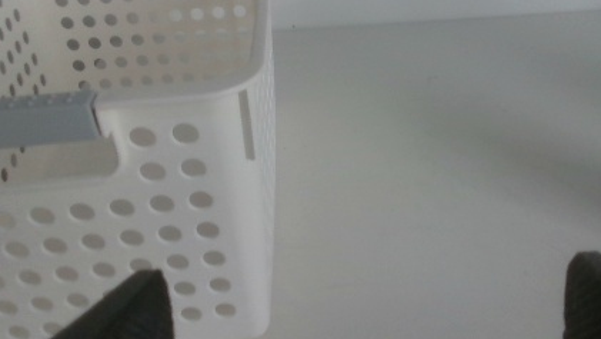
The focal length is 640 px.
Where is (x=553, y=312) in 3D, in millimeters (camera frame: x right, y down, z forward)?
(122, 69, 307)

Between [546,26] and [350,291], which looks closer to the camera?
[350,291]

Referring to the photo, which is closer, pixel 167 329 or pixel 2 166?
pixel 167 329

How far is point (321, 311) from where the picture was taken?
327 millimetres

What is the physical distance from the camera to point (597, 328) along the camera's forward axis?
102mm

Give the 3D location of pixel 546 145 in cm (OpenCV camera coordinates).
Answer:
(16.6, -1.6, 42.4)

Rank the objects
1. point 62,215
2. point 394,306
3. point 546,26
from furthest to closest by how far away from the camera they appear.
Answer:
1. point 546,26
2. point 394,306
3. point 62,215

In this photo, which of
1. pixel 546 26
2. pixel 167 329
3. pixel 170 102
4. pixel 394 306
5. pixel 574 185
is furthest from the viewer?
pixel 546 26

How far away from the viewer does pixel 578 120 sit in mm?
445

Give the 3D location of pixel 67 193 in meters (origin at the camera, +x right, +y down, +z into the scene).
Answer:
(-0.088, 0.009, 0.256)

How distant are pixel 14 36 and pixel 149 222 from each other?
0.264 meters

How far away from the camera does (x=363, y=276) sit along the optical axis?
13.46 inches

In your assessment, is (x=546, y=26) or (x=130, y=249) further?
(x=546, y=26)

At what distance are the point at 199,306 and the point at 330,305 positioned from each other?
6.7cm

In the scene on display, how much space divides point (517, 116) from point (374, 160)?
0.116 m

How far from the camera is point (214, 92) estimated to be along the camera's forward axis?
23.5 centimetres

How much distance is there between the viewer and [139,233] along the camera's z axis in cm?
27.5

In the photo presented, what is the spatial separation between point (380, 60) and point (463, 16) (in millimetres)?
123

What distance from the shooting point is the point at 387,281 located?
338mm

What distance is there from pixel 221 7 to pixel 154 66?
0.232 feet

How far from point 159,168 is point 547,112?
31.0 cm

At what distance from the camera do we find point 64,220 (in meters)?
0.263

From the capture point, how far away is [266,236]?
12.61 inches
